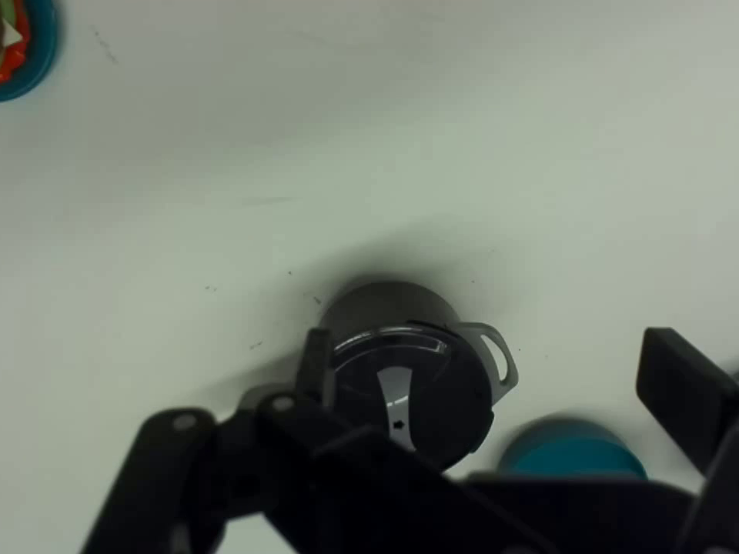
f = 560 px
Between the lid at 447,385 and the pot at 391,305, the distance is 5.7 centimeters.
Comparing the surface at 427,215 and the surface at 426,395, the more distant object is the surface at 427,215.
Comparing the pot at 391,305 with the surface at 199,309, the object at greater depth is the surface at 199,309.
The surface at 267,352 lies at roughly 41.2 centimeters from the camera.
